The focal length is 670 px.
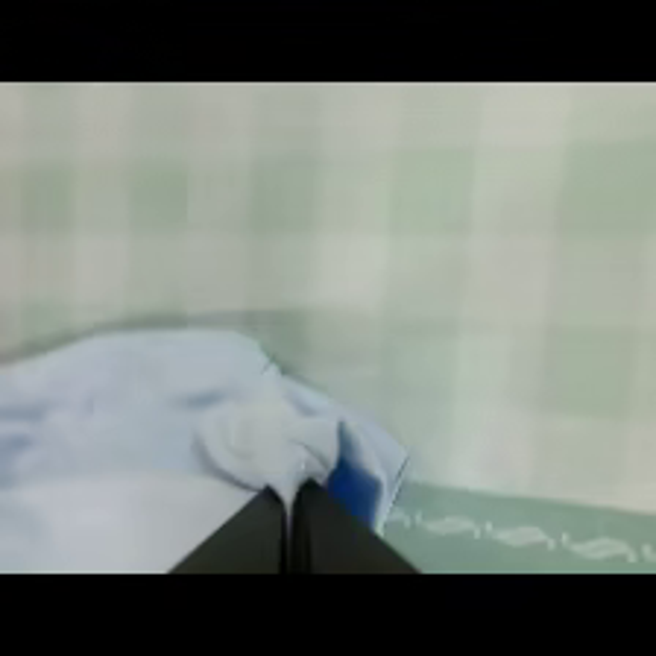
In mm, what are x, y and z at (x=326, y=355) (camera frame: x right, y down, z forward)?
(22, -5, 358)

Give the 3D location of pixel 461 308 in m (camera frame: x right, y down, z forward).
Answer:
(0.087, -0.028, 0.329)

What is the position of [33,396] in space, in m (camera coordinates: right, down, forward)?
(-0.150, 0.019, 0.403)

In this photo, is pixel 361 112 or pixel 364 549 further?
pixel 361 112

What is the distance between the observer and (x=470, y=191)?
0.32 m

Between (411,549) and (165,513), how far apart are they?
0.443ft

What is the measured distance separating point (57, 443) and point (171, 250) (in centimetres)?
13.3

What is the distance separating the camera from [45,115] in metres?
0.41

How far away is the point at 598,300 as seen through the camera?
30.6 centimetres

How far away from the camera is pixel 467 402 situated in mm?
332

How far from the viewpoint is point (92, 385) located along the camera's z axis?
392mm

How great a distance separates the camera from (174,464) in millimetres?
375

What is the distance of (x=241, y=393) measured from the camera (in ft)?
1.20

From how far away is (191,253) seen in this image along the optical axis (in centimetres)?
38.2

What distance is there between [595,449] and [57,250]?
323 mm

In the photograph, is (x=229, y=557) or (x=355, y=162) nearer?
(x=229, y=557)

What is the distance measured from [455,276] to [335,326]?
0.07 meters

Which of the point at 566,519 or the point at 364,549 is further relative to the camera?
the point at 566,519

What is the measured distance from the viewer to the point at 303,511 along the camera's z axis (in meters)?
0.17

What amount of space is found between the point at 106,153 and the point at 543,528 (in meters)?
0.32
